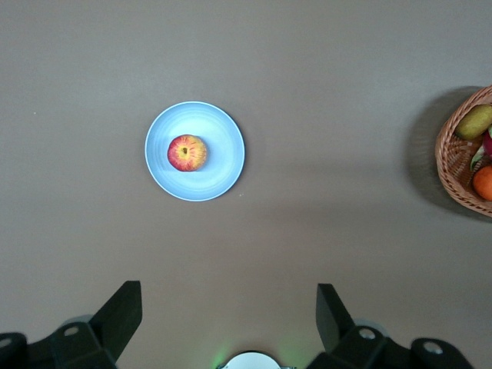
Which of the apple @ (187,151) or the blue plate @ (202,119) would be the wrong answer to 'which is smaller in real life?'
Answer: The blue plate
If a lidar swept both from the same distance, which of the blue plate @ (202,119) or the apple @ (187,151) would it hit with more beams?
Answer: The blue plate
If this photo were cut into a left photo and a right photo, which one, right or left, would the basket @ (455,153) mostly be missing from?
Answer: Left
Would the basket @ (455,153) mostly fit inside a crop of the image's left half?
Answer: No
